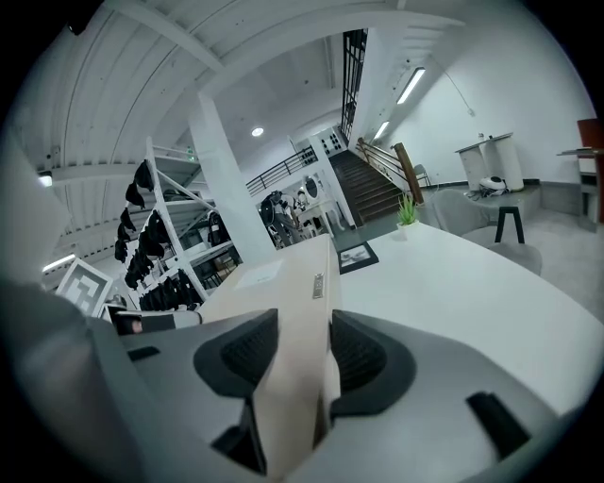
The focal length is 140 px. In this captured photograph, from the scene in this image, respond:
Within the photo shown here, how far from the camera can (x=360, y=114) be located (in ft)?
9.601

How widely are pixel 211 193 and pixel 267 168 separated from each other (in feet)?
20.211

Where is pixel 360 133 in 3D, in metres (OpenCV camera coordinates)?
(1.798, -3.571, 3.807)

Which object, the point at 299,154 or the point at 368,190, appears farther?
the point at 299,154

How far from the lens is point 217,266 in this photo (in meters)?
4.626

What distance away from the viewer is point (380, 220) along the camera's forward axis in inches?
101.94

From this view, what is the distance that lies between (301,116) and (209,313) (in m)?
7.793

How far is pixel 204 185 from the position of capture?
18.048 ft

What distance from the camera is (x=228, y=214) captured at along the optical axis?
1.101 m

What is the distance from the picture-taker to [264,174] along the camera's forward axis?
6.374m

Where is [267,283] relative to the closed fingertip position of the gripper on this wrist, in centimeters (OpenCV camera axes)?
(-3.7, -0.6, 5.3)

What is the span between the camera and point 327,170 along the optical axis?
2737 mm

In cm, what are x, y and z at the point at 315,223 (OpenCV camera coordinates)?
(24.6, -49.0, 351.7)

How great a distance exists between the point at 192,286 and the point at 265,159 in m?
6.997

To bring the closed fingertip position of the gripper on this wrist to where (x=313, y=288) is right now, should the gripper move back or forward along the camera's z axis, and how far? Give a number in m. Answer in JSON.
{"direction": "forward", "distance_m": 0.023}

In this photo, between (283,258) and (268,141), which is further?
(268,141)

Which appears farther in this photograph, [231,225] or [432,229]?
[231,225]

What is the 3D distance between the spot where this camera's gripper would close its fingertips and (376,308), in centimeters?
17.2

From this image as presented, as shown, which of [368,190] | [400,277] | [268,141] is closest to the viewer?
[400,277]

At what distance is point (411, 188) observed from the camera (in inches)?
94.94

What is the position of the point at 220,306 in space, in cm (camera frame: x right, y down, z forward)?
(-10.7, 8.0, 15.5)

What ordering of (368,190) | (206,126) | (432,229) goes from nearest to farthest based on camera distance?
(432,229)
(206,126)
(368,190)

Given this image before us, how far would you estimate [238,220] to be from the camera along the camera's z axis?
1116mm

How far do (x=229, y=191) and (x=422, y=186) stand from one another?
502.0 cm

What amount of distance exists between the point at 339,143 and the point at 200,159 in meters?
6.895

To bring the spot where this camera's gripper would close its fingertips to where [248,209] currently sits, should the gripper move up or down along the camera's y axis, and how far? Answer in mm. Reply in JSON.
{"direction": "up", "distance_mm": 344}

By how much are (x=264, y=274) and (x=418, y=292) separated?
0.244 metres
